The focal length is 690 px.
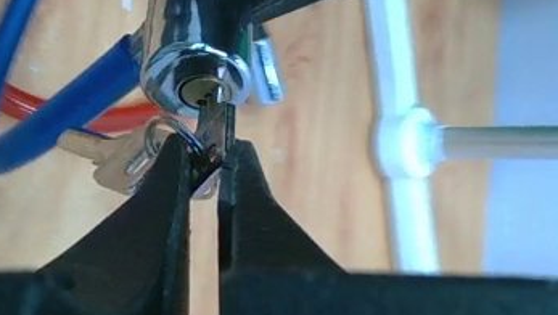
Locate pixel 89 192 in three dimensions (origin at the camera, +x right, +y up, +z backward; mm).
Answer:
(-93, -16, -341)

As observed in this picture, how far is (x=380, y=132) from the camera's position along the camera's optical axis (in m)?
0.540

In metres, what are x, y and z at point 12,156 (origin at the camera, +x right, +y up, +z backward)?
(-0.080, 0.000, -0.204)

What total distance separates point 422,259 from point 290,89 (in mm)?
195

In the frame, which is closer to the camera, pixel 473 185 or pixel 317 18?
pixel 317 18

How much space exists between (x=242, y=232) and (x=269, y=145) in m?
0.355

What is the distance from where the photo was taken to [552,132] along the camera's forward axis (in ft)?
1.580

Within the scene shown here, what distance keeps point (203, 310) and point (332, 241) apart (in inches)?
18.52

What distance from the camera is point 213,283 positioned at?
2.97 inches

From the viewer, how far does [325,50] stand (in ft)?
1.624

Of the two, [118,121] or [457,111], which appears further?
[457,111]

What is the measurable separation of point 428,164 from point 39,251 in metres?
0.318

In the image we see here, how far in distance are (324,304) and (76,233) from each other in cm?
32.0

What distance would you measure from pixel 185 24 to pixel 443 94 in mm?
525

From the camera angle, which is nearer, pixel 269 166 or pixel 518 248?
pixel 269 166

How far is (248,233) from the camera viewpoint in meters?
0.093

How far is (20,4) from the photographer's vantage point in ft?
0.957

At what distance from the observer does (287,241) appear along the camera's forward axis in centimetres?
9.1

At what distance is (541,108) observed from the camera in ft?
2.330

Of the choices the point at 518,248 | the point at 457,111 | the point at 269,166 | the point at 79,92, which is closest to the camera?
the point at 79,92

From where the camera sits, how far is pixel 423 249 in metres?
0.568

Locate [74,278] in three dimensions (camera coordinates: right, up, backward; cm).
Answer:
(-2.1, -1.3, -7.3)

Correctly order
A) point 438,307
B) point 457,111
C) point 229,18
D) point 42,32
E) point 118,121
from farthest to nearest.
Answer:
1. point 457,111
2. point 118,121
3. point 42,32
4. point 229,18
5. point 438,307
